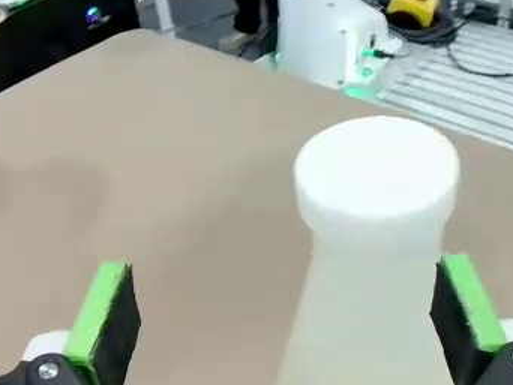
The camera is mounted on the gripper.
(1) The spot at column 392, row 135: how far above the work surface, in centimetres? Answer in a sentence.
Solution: Its height is 17.0 centimeters.
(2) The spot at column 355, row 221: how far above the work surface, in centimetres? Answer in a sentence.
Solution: Its height is 16.8 centimeters.
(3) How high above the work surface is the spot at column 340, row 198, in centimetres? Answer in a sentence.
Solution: Its height is 17.0 centimeters.
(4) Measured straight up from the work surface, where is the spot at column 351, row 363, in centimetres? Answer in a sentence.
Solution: Its height is 10.7 centimeters.
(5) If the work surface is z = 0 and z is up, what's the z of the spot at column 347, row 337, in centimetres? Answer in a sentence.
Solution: Its height is 12.0 centimeters.
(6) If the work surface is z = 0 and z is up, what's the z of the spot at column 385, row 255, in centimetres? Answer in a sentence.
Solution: Its height is 15.6 centimeters.
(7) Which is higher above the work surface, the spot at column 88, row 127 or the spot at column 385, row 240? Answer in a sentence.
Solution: The spot at column 385, row 240 is higher.
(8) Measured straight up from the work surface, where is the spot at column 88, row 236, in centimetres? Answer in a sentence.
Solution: It's 0.0 centimeters up.
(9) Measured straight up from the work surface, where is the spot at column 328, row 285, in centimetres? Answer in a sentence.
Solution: It's 13.8 centimeters up.
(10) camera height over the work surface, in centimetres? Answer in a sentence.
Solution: It's 27.3 centimeters up.
